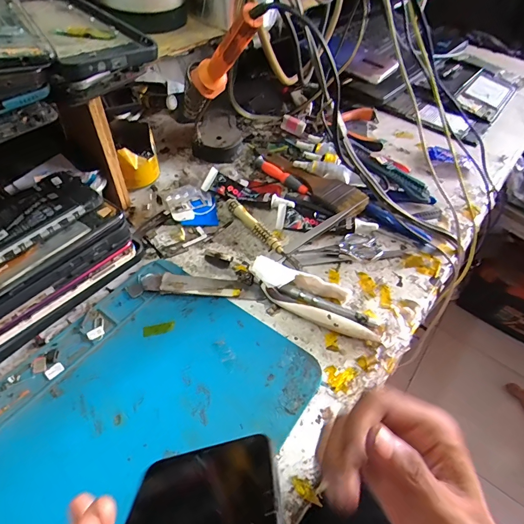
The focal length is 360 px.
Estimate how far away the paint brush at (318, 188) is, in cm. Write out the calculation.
Opposite edges: (266, 158), (368, 201)
Real size across the view ~ 13.6 cm
Size in pixels = sqrt((368 - 266)**2 + (201 - 158)**2) = 111 px
Distance = focal length * real size / size in pixels = 360 * 13.6 / 111 = 44.1 cm
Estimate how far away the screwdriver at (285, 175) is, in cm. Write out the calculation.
Opposite edges: (254, 159), (309, 194)
Real size across the view ~ 8.0 cm
Size in pixels = sqrt((309 - 254)**2 + (194 - 159)**2) = 65 px
Distance = focal length * real size / size in pixels = 360 * 8.0 / 65 = 44.3 cm
